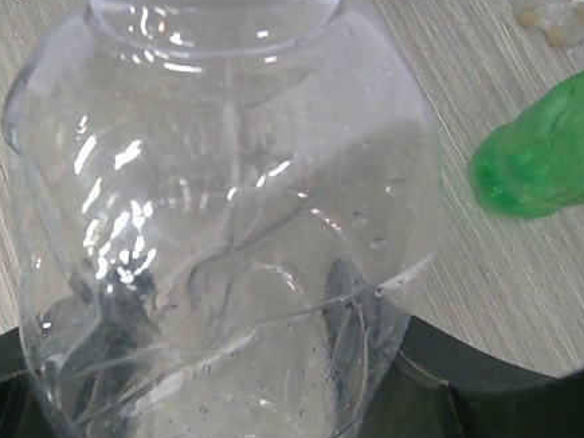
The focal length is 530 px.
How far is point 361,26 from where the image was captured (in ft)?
1.308

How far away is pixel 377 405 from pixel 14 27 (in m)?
0.383

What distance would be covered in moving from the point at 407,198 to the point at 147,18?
221mm

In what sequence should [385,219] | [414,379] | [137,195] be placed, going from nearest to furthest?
[414,379] < [137,195] < [385,219]

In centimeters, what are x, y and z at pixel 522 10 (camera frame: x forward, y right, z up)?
(37.2, 15.9, 14.4)

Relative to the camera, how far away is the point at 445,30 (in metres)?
0.375

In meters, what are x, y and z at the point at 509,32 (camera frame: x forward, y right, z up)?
(0.378, 0.152, 0.131)

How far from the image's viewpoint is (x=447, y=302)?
347 mm

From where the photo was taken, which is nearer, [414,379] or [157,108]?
[414,379]

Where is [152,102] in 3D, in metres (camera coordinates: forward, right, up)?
(0.349, -0.095, 0.079)

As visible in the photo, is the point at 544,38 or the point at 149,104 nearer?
the point at 149,104

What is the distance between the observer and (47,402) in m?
0.074

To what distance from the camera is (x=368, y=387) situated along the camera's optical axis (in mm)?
99

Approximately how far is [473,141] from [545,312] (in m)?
0.119

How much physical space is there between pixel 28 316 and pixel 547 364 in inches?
13.13

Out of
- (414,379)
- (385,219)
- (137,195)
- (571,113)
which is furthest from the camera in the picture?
(385,219)

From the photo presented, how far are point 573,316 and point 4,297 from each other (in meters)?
0.370

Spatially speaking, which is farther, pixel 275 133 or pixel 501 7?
pixel 501 7

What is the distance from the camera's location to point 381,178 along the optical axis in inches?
14.28

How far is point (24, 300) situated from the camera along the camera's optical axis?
13.13 inches

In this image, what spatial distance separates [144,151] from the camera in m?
0.341

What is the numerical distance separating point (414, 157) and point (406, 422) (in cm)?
31.4

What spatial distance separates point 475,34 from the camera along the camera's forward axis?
0.376 meters
